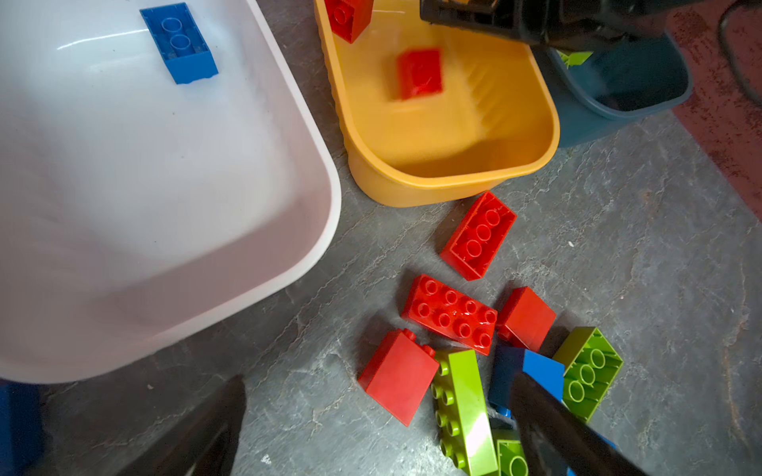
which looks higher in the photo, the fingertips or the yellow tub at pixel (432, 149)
the yellow tub at pixel (432, 149)
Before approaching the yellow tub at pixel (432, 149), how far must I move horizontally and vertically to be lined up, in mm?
right 53 and up 44
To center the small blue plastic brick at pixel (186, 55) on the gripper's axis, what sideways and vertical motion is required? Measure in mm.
left 140 and up 111
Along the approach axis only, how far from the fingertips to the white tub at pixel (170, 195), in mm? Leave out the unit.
120
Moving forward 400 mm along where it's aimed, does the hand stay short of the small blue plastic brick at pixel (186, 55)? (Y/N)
N
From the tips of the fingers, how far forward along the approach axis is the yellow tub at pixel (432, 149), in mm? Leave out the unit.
192
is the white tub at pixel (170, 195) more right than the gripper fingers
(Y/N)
N
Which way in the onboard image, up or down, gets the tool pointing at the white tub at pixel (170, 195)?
up
